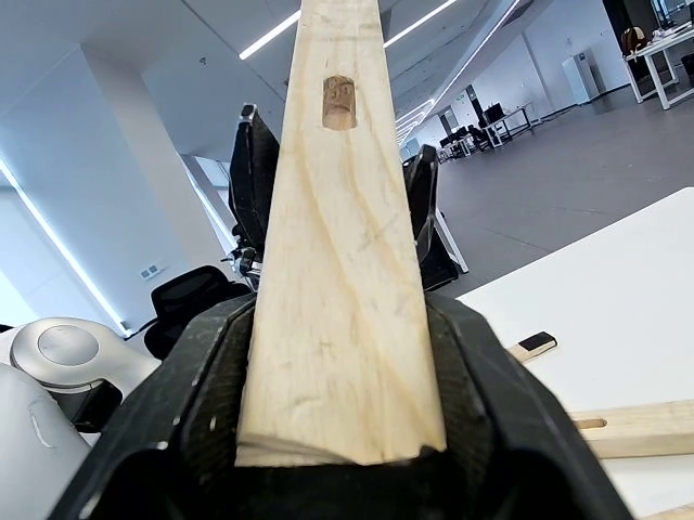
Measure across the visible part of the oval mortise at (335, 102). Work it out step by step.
True size ≈ 1.0 cm
Opposite edges: (323, 102), (355, 102)
Apparent size = 355 - 323 = 32 px
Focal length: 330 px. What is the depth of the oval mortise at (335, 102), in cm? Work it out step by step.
Depth = focal length · true size / apparent size = 330 · 1.0 / 32 = 10.3 cm
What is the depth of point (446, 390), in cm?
6.6
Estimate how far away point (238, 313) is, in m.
0.079
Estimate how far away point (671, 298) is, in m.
0.375
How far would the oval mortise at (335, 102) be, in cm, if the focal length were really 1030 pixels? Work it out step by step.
Depth = focal length · true size / apparent size = 1030 · 1.0 / 32 = 32.2 cm
